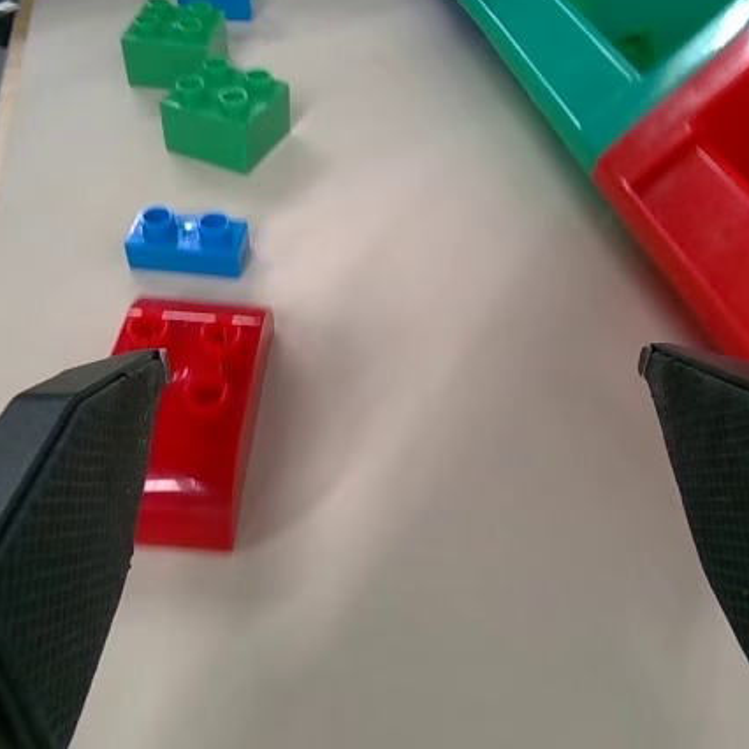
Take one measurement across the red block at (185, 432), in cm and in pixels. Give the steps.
Real size ≈ 5.8 cm
Edge pixels: (177, 548), (196, 302)
Size in the image = √((196 − 177)² + (548 − 302)²) = 247 px
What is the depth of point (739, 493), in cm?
7.9
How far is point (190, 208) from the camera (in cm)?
22.0
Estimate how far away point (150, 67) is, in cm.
25.8
